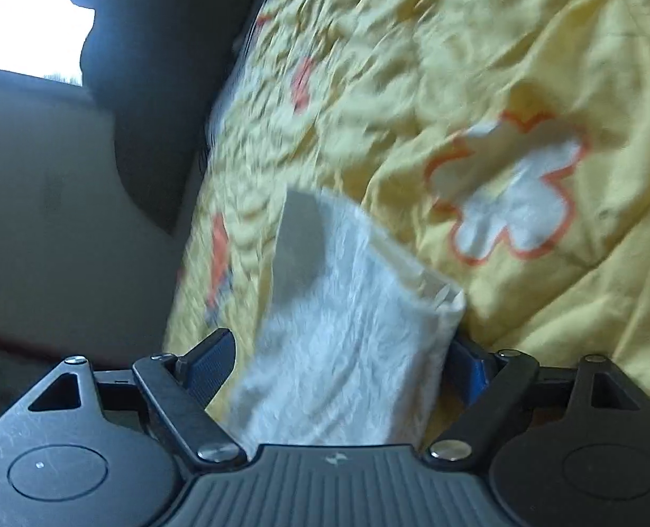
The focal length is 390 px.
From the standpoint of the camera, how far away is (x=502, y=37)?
0.14 metres

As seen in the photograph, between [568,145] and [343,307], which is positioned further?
[343,307]

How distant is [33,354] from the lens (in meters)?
1.44

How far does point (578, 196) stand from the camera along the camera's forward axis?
0.11 meters

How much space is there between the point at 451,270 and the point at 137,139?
4.584ft

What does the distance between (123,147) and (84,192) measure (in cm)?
24.7

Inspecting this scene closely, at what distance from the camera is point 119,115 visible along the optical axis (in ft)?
3.95

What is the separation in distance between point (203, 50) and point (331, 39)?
1140 mm

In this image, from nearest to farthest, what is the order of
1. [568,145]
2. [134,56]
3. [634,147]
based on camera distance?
1. [634,147]
2. [568,145]
3. [134,56]

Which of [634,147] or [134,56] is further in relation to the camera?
[134,56]

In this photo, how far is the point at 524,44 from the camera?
0.12 m

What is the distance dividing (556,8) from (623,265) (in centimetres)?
10.2

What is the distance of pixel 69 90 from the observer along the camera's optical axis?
1132 millimetres

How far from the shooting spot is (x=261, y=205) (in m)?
0.39

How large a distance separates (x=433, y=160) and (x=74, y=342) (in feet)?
6.03

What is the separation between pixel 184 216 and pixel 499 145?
1459 millimetres

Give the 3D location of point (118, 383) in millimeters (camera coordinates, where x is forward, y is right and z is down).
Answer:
(84, -50, 30)

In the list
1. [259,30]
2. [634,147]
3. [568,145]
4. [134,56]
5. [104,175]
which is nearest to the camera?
[634,147]

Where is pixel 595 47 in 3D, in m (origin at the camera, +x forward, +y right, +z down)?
(0.097, 0.092, -0.073)

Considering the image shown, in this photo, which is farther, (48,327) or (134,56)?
(48,327)

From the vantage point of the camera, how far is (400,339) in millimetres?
134

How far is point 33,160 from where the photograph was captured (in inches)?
46.24

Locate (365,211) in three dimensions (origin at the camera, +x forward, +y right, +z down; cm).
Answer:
(19.4, 2.0, -2.6)
